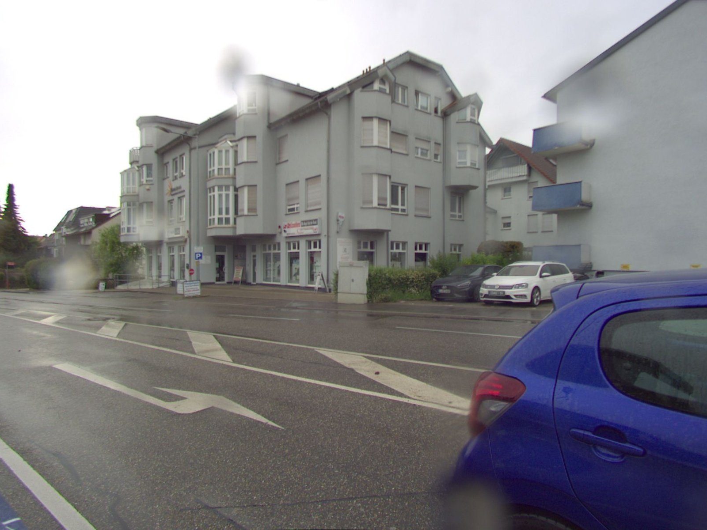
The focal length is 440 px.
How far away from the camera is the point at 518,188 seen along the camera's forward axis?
1569 inches

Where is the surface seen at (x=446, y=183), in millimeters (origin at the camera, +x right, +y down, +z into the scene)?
(5726, -4887, 27721)

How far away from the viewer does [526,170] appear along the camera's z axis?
38.6m

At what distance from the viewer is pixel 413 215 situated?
85.4 feet

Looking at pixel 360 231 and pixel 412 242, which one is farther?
pixel 412 242

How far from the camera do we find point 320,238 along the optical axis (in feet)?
74.2

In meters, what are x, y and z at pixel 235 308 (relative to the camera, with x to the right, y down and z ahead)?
(-4.54, 1.61, 16.72)

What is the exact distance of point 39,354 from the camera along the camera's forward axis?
7607 millimetres

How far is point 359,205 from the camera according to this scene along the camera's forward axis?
22.3 meters

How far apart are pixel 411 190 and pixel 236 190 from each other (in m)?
11.3

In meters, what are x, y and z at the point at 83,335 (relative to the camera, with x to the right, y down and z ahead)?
(-6.30, 1.59, 9.91)

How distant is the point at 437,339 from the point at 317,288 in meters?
13.1

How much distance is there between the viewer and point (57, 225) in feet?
243

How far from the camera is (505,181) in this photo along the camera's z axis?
40119 mm

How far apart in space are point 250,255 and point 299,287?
6206 millimetres

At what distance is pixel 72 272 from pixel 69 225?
32.7 metres

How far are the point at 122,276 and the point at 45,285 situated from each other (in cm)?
619

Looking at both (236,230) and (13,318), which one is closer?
(13,318)

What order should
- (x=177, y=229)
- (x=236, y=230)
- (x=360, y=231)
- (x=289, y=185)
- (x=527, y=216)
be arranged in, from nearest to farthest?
(x=360, y=231) < (x=289, y=185) < (x=236, y=230) < (x=177, y=229) < (x=527, y=216)

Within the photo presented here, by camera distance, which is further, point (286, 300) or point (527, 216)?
point (527, 216)

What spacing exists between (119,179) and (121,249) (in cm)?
784

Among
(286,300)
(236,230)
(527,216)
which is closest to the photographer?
(286,300)

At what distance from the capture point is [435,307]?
14.9 m
